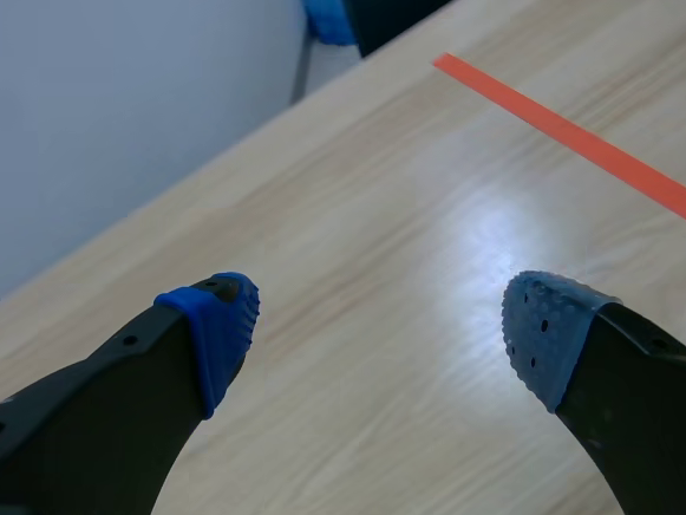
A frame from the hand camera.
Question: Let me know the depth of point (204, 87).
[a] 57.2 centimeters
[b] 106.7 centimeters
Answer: b

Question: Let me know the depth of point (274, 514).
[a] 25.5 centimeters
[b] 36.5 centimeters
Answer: a

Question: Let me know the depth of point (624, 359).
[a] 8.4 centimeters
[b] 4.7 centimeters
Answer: a

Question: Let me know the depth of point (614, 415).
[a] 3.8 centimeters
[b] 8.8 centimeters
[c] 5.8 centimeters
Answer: b

